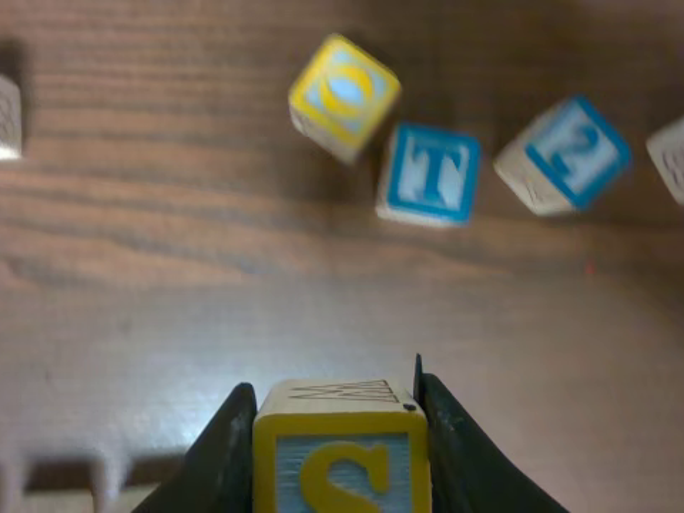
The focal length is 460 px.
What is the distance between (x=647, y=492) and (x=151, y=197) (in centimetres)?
24.4

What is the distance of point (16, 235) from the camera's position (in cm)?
18.5

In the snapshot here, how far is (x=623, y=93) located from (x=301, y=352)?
17.5 cm

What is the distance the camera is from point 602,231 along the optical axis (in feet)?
0.651

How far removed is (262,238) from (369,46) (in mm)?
92

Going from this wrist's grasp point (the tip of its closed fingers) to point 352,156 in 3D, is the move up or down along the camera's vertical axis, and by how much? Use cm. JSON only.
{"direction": "up", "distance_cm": 7.3}

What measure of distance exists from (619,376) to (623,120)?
109mm

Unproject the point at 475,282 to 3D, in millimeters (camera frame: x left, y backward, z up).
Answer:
(-56, -196, -11)

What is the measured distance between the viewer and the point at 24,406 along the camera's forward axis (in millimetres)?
185

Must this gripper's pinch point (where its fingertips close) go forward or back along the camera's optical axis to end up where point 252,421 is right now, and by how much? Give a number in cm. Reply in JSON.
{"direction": "back", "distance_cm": 1.7}

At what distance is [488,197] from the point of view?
19.6cm

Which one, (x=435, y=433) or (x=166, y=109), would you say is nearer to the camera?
(x=435, y=433)

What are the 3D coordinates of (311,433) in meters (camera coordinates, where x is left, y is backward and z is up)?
(0.005, -0.077, -0.029)

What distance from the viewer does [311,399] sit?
3.60 inches

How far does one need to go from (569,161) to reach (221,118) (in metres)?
0.135

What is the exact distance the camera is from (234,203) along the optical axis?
0.190m

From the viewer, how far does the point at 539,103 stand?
197 mm

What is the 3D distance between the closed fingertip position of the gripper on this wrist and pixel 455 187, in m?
0.100

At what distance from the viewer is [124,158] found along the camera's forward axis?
0.187m

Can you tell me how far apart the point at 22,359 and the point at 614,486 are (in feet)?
0.835

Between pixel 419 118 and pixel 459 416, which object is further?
pixel 419 118

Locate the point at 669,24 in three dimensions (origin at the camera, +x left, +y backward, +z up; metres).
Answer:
(-0.140, -0.200, 0.099)

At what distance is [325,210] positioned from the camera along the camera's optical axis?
192 mm

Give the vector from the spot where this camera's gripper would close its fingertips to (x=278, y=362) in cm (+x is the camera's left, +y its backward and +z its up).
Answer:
(2.3, -9.6, -1.0)
